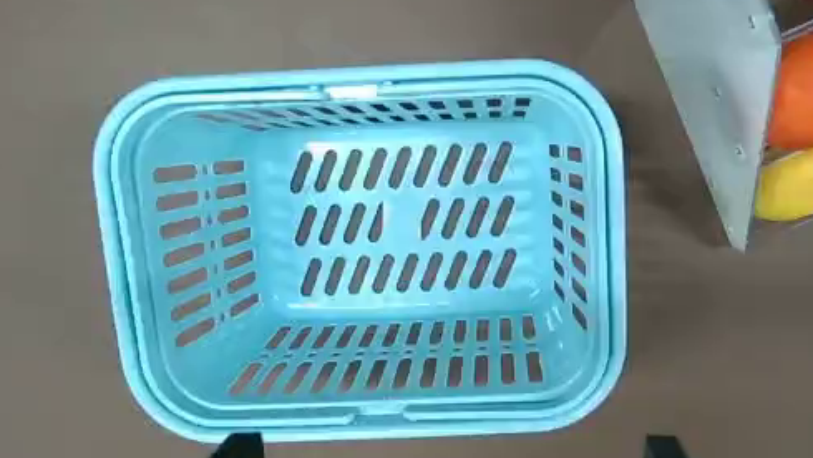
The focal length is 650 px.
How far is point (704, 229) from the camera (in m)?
0.574
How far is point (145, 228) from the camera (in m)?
0.413
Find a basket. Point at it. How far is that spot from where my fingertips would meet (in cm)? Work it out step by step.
Where the fingertips would meet: at (458, 445), depth ≈ 15.6 cm
Basket: at (367, 419), depth ≈ 41.8 cm
Forward = object depth - fingertip depth = 41.8 - 15.6 = 26.2 cm
Right of the fingertips ≈ -7.3 cm
Down from the fingertips ≈ 6.8 cm
Distance = √(forward² + right² + down²) = √(26.2² + (-7.3)² + 6.8²) = 28.0 cm
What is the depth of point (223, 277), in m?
0.507
